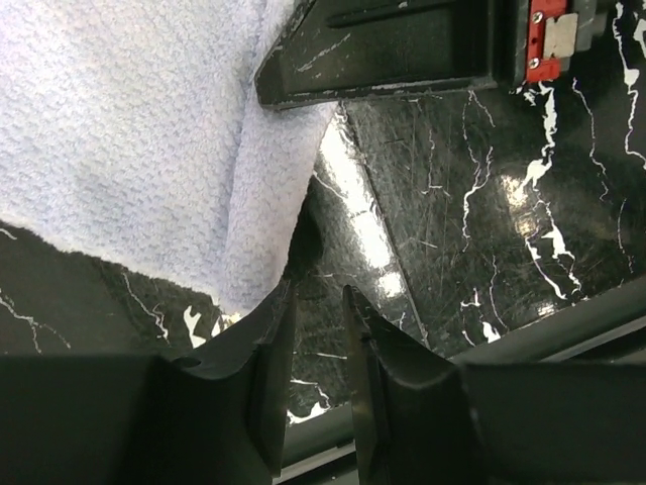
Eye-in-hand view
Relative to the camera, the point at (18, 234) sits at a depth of 16.8 centimeters.
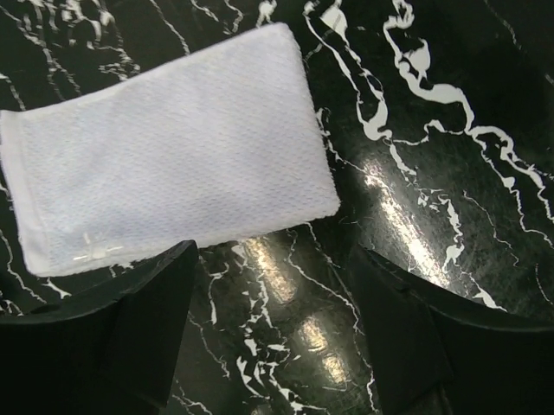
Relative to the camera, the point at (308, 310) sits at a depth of 24.8 centimeters.
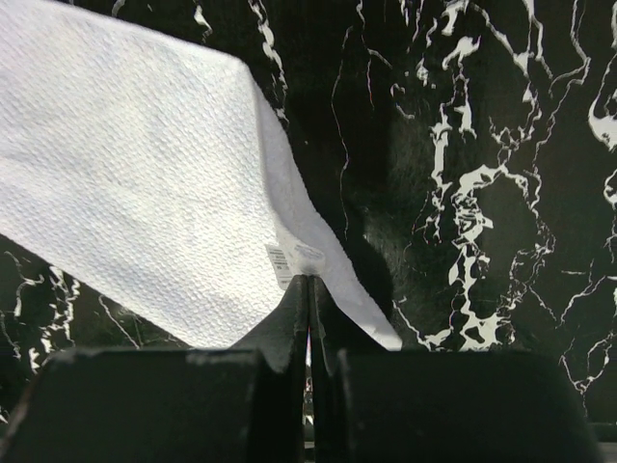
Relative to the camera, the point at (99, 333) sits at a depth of 30.9 centimeters.
